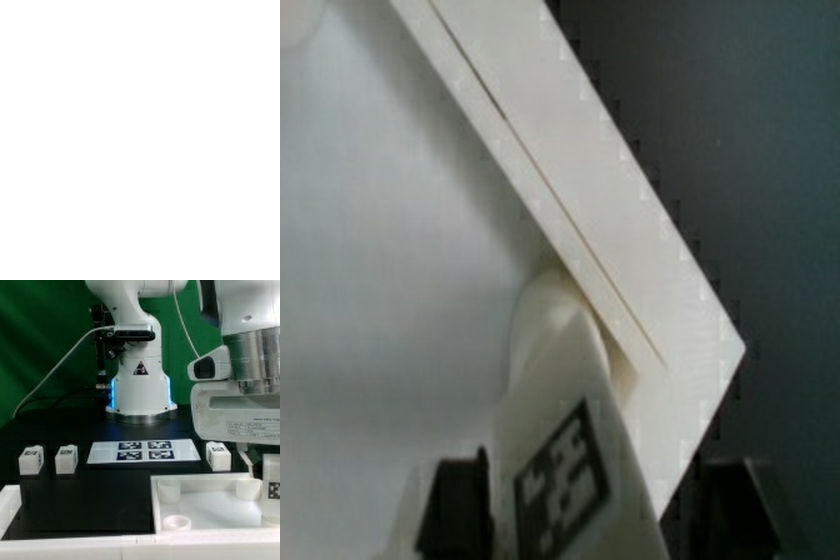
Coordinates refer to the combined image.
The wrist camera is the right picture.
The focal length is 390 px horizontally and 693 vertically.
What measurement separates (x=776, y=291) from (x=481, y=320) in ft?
0.396

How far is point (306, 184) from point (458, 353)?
59 millimetres

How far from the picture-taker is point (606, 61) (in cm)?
14.2

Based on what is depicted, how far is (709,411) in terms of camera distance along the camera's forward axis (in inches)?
5.34

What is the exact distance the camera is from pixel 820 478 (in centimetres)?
18.3

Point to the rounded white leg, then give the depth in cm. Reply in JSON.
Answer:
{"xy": [551, 401], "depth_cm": 8.6}

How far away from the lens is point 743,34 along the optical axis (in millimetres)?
148

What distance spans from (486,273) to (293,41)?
0.236 feet

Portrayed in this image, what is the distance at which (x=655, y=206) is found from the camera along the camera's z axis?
0.402ft

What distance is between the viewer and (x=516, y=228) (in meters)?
0.142

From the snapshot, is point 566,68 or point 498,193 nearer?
point 566,68

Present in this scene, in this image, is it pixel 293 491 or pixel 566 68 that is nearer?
pixel 566 68

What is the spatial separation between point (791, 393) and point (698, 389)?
0.068m

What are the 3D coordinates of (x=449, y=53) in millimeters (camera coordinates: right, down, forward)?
(-31, -34, 107)

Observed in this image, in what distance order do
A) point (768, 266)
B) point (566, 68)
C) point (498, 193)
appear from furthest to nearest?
point (768, 266) → point (498, 193) → point (566, 68)

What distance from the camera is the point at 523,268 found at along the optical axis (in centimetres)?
14.5

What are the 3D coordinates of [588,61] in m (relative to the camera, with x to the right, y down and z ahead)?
(0.009, -0.043, 0.141)

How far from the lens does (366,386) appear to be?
0.467 feet
